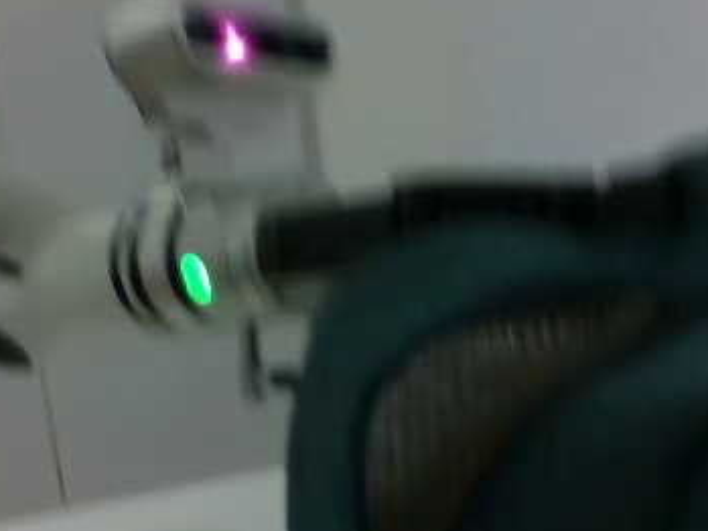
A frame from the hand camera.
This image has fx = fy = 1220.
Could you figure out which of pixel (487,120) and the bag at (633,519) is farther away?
pixel (487,120)

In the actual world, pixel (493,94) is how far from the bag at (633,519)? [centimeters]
86 cm

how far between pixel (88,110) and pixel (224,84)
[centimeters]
109 cm

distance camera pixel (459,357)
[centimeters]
30 cm

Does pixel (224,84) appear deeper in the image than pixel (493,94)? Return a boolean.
false

